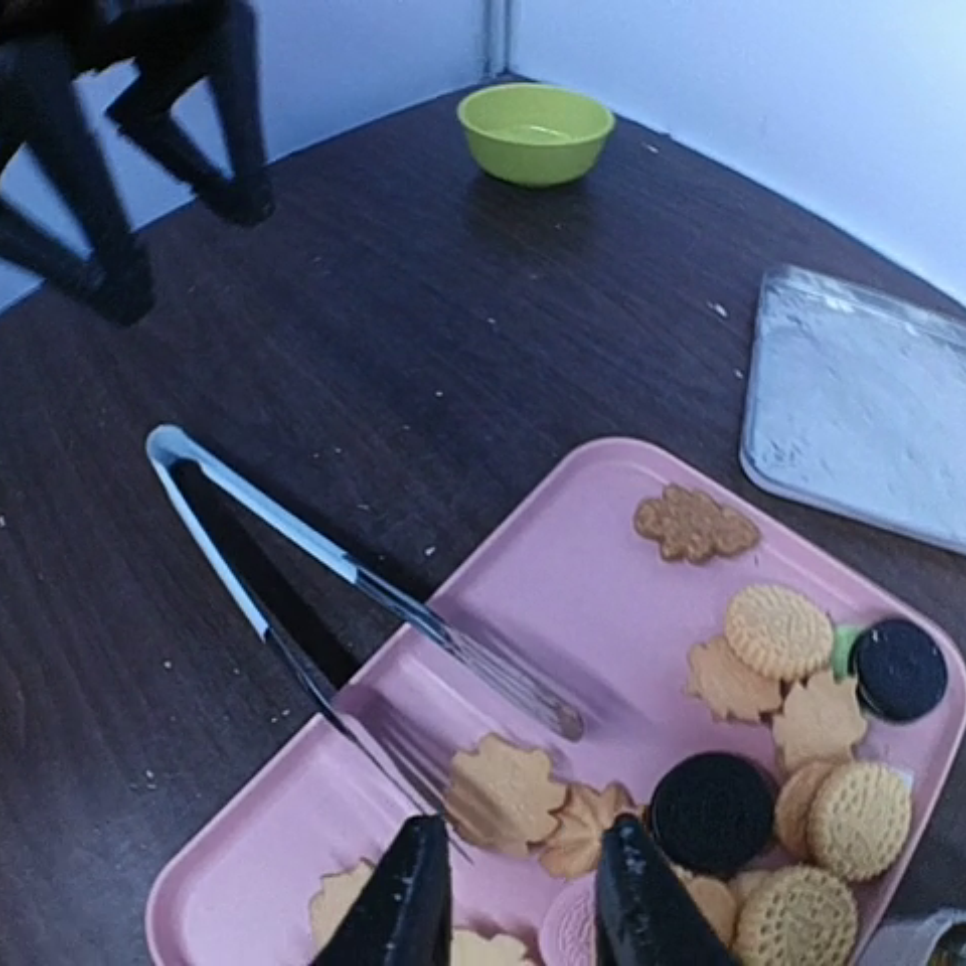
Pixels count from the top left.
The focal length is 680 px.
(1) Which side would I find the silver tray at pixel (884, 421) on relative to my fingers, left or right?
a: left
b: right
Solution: b
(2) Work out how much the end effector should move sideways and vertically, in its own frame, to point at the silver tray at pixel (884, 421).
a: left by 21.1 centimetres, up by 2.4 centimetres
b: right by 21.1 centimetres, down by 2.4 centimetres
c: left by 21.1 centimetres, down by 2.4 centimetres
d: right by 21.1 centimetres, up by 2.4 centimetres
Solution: b
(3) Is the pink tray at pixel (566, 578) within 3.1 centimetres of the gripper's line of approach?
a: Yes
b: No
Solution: b
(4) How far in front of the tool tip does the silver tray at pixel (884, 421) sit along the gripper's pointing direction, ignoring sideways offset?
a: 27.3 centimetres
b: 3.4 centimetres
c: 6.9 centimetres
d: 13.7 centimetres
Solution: a
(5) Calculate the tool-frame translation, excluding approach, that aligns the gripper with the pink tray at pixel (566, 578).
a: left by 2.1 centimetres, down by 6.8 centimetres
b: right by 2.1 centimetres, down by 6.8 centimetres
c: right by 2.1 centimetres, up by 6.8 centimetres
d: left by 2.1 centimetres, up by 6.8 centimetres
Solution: b
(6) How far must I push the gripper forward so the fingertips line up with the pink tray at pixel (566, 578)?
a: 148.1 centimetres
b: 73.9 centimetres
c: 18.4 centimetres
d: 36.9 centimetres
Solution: c
